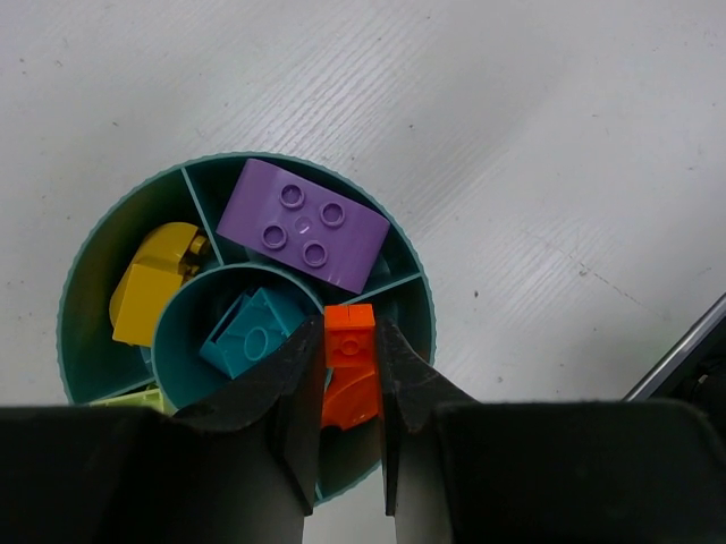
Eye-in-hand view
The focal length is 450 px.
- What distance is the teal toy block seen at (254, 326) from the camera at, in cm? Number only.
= 17.3
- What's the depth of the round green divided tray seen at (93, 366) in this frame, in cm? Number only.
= 18.5
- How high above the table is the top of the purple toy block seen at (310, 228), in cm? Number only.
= 11.2
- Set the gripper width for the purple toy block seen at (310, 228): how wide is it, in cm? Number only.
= 3.0
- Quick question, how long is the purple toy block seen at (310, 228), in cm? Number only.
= 5.9
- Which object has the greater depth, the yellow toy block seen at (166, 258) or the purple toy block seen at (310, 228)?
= yellow toy block
